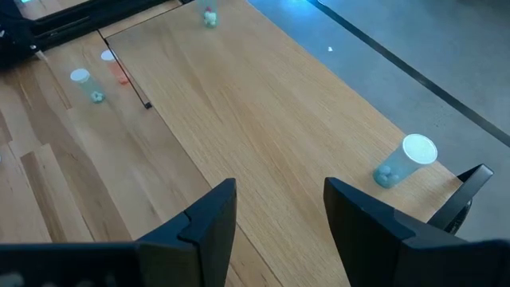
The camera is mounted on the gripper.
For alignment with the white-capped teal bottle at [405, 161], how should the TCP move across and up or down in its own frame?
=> 4.0 in right / 1.1 in down.
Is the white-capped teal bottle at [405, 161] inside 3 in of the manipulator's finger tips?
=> No.
